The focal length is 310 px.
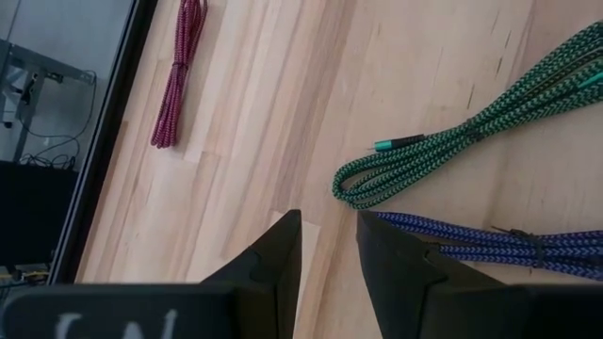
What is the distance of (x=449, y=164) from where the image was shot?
0.175 m

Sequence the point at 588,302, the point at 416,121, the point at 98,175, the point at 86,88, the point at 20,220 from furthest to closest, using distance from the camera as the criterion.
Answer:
the point at 86,88 > the point at 20,220 > the point at 98,175 > the point at 416,121 > the point at 588,302

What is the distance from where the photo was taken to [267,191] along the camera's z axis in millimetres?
238

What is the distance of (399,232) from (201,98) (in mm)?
265

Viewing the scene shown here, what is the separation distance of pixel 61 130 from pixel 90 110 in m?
0.398

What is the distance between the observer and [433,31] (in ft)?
0.636

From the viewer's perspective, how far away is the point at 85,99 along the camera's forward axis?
2365mm

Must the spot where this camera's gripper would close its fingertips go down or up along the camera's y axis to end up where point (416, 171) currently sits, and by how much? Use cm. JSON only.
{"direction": "up", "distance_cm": 1.9}

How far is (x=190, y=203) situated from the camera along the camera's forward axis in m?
0.280

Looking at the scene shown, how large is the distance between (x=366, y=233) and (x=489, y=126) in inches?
4.28

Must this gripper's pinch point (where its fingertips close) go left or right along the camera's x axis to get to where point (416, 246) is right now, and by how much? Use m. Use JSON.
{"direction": "right", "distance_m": 0.018}

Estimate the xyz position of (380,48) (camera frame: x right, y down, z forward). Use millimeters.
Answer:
(53, -86, 211)

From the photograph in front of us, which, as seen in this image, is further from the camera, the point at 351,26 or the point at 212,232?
the point at 212,232

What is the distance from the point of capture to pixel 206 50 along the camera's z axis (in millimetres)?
309

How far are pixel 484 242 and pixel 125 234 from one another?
13.03 inches

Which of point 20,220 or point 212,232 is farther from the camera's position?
point 20,220

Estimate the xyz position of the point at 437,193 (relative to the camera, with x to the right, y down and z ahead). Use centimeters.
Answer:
(7.7, 1.2, 17.6)

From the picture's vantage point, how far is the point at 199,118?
29.5 centimetres

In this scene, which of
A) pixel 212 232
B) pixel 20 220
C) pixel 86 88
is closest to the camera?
pixel 212 232

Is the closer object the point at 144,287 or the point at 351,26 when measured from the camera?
the point at 144,287

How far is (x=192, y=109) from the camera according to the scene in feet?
0.995

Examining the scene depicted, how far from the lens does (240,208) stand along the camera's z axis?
24.9 centimetres

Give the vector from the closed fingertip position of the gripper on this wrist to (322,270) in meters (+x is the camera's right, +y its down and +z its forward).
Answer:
(0.002, 0.047, 0.094)

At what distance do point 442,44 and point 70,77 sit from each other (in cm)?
290.0

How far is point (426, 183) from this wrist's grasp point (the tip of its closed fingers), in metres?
0.094

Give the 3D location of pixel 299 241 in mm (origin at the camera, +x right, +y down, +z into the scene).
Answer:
(-1, 20, 90)

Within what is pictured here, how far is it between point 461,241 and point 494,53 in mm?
109
